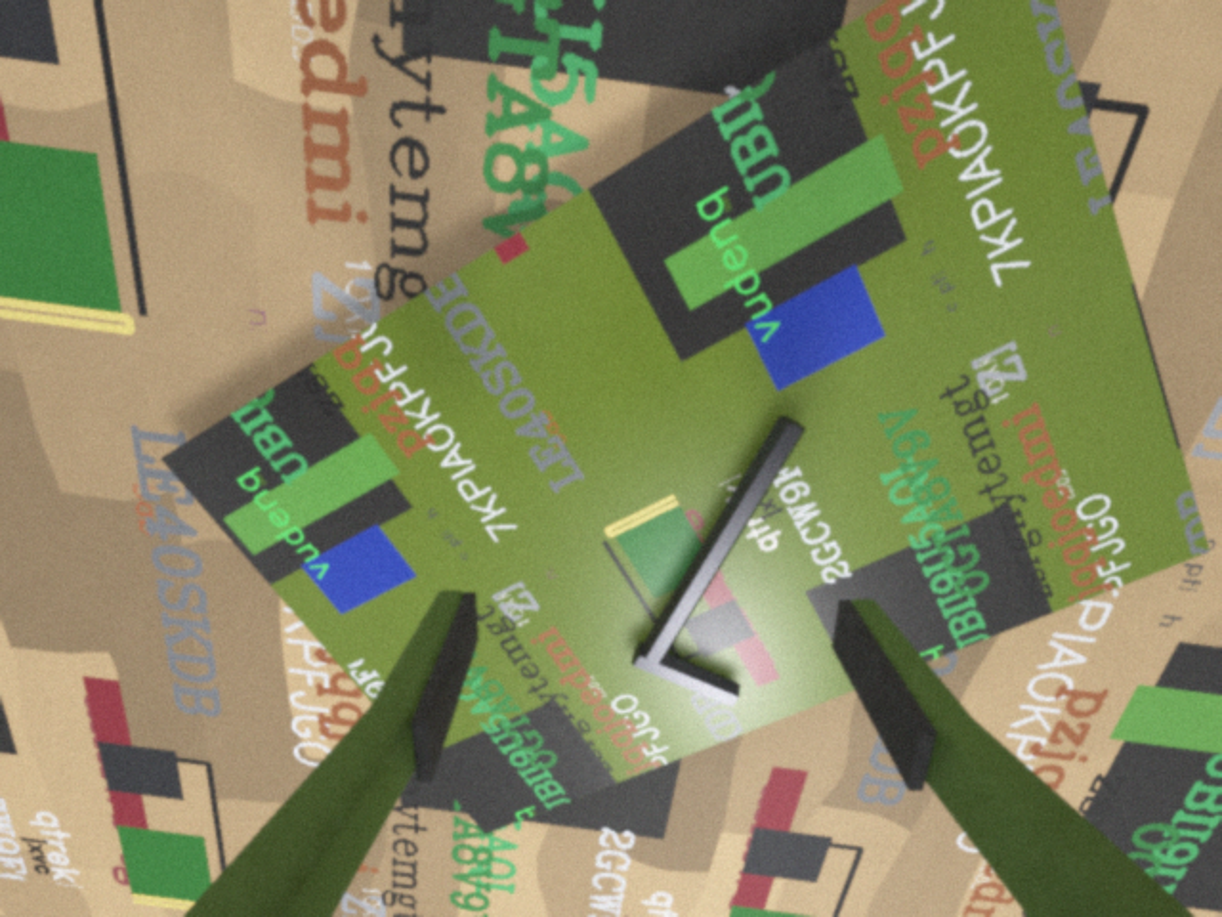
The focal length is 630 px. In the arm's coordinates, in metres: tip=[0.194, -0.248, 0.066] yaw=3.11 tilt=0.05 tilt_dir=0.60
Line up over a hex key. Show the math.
Hex key: at (707, 564)
Where the gripper would land: (652, 522)
Gap right in the image ≈ 0.013 m
Gap up in the image ≈ -0.008 m
Image right, in the arm's axes = (cos(yaw), sin(yaw)) = (cos(3.11), sin(3.11)) = (-1.000, 0.032)
Image up, in the arm's axes = (-sin(yaw), cos(yaw)) = (-0.032, -1.000)
Move = gap right * image right + gap up * image up = 0.013 * (-1.000, 0.032) + (-0.008) * (-0.032, -1.000) = (-0.013, 0.008) m
New position = tip + move = (0.194, -0.248) + (-0.013, 0.008) = (0.181, -0.240) m
Distance to move = sqrt((-0.013)^2 + 0.008^2) = 0.015 m
Lined up already (within 0.02 m)? 0.015 < 0.02, so yes
